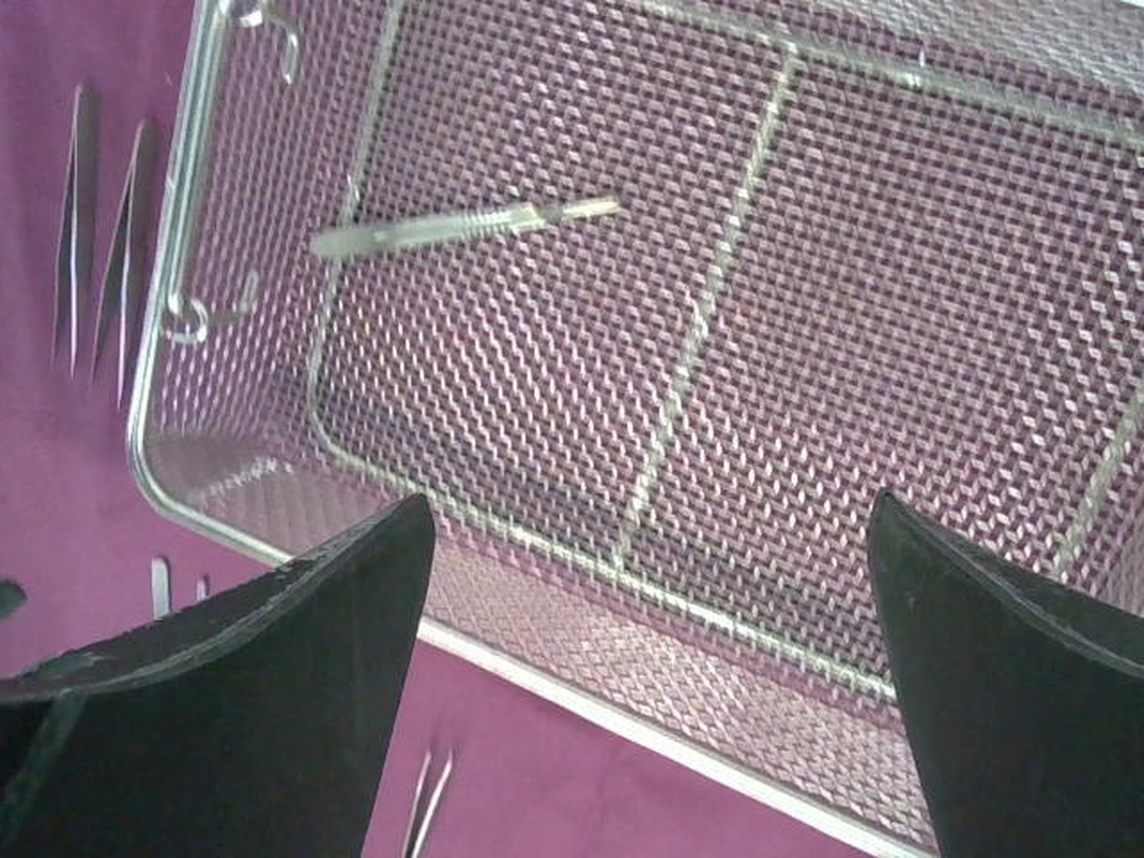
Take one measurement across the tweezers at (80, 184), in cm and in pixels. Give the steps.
Real span ≈ 11.7 cm
Edges: (67, 341), (88, 90)
Span in pixels = √((88 - 67)² + (341 - 90)²) = 252 px
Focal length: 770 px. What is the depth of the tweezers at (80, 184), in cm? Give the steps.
Distance = focal length · real span / span in pixels = 770 · 11.7 / 252 = 35.8 cm
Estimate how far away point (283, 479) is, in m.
0.326
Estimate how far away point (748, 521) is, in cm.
29.9
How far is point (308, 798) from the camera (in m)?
0.095
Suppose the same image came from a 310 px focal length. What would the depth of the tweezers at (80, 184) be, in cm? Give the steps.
Distance = focal length · real span / span in pixels = 310 · 11.7 / 252 = 14.4 cm
